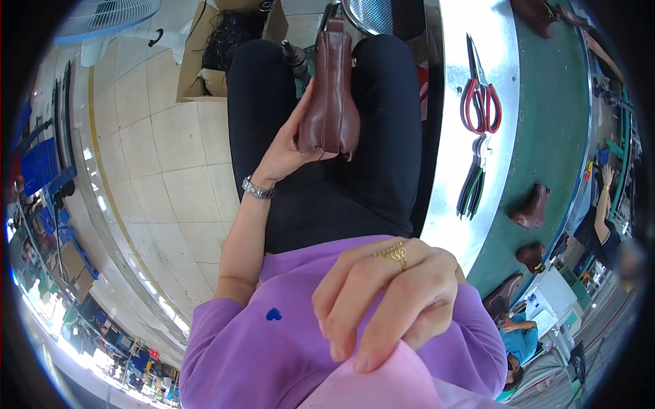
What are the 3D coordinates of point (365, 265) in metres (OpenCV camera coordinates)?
(0.018, 0.028, 0.097)

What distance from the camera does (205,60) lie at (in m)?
0.561

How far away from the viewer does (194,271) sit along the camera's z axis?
1.504m

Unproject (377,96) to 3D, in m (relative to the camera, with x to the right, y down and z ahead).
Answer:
(0.075, -0.168, 0.282)

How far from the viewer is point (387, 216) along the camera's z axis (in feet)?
1.182

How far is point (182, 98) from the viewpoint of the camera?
55.9cm

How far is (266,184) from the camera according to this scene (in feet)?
0.995

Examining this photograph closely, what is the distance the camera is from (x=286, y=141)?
275 mm

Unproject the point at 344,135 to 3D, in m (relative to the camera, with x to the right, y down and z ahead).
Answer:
(0.016, -0.071, 0.199)

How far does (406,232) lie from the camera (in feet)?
1.318

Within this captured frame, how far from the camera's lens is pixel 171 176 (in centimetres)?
106.3

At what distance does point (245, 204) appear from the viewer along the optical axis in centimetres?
31.2
